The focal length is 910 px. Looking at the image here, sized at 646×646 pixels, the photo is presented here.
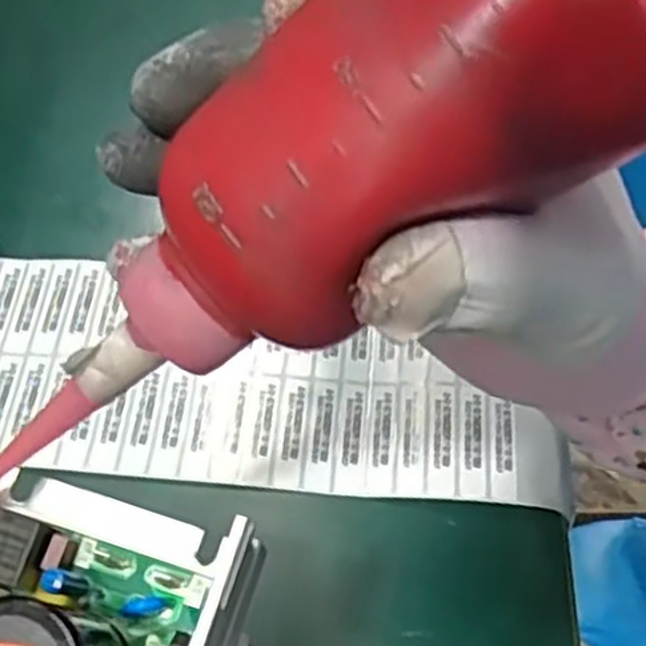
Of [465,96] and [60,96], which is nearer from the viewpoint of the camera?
[465,96]

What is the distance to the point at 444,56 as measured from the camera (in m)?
0.153

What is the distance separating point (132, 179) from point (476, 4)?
8.4 centimetres

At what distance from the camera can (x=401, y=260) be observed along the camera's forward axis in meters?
0.167

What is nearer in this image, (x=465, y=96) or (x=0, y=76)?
(x=465, y=96)

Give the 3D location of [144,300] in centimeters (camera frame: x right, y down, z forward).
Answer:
(-3.7, -0.4, 18.9)

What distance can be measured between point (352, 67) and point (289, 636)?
22.4 centimetres

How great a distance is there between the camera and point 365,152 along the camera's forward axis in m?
0.159

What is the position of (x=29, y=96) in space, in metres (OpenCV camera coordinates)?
(-0.154, -0.118, 0.492)

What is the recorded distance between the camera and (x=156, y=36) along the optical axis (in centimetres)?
51.5

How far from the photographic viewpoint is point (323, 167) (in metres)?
0.161

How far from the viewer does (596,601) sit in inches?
19.48

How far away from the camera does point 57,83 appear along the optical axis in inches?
19.56

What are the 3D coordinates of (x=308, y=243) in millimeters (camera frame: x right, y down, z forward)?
(-3, -14, 167)

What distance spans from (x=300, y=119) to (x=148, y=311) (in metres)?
0.053

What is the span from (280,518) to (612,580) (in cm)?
25.0

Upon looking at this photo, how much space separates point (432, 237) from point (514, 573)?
0.203 meters

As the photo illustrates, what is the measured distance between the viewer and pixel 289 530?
1.123 ft

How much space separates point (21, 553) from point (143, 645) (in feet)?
0.112

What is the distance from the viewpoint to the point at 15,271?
16.29 inches
